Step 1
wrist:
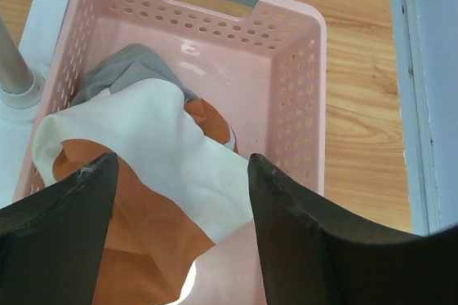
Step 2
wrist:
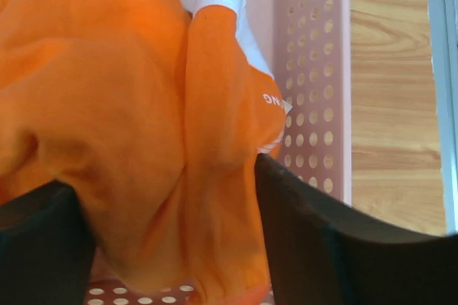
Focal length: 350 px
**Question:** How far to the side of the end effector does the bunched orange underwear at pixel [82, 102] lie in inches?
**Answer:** The off-center distance of the bunched orange underwear at pixel [82, 102] from the gripper centerline is 1.2 in left.

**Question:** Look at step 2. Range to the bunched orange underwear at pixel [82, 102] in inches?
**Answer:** Measured from the camera, the bunched orange underwear at pixel [82, 102] is 4.4 in away.

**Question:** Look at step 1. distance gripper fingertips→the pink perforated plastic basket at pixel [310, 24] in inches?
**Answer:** The pink perforated plastic basket at pixel [310, 24] is located 8.7 in from the end effector's fingertips.

